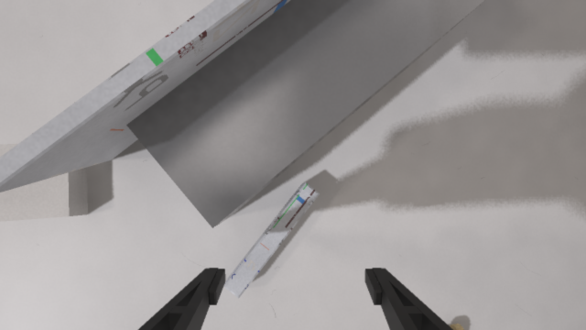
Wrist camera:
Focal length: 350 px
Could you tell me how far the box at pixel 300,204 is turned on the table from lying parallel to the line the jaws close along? 51 degrees
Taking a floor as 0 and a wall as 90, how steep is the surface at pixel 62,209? 0 degrees
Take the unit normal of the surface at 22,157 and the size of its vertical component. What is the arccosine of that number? 14 degrees
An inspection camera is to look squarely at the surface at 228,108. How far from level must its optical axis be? 90 degrees
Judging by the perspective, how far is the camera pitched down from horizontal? 83 degrees
